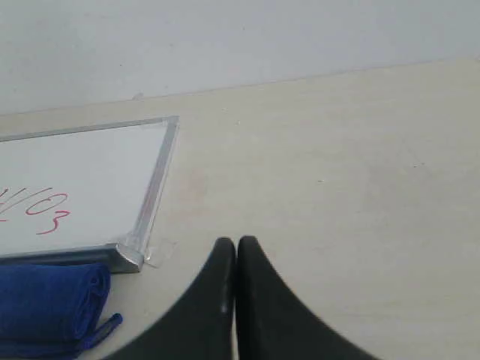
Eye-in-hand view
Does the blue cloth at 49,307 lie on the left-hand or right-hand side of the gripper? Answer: Confirmed: left.
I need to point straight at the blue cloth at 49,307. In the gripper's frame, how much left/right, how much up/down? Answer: Go 14.3 centimetres left and 13.0 centimetres down.
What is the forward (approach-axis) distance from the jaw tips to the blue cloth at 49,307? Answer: Something like 12.9 centimetres.
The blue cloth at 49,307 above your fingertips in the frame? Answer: No.
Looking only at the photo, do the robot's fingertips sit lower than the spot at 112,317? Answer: No.
